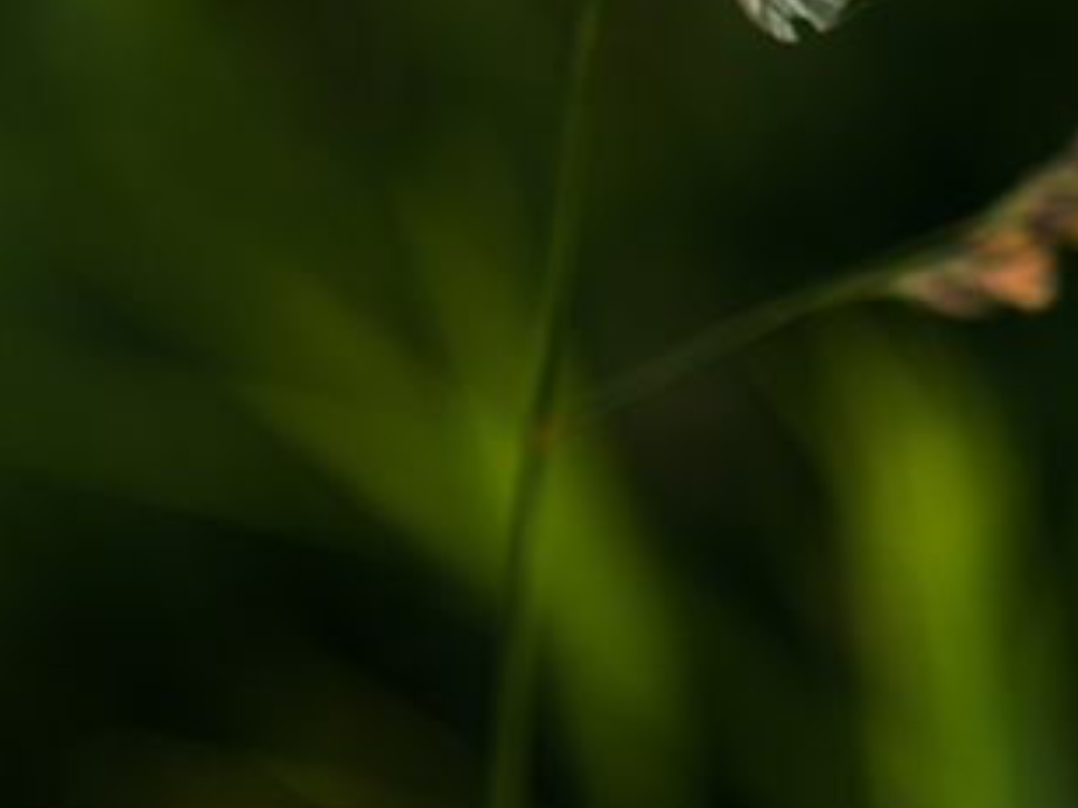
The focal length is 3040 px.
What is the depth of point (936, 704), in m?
0.347
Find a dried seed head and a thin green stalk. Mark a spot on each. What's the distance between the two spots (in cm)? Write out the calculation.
Dried seed head: pixel (1065, 211), depth ≈ 25.8 cm
Thin green stalk: pixel (761, 323), depth ≈ 25.0 cm
Offset across the image ≈ 2.7 cm
Depth offset = 25.8 - 25.0 = 0.8 cm
Straight-line distance = √(offset across the image² + depth offset²) = √(2.7² + 0.8²) = 2.8 cm
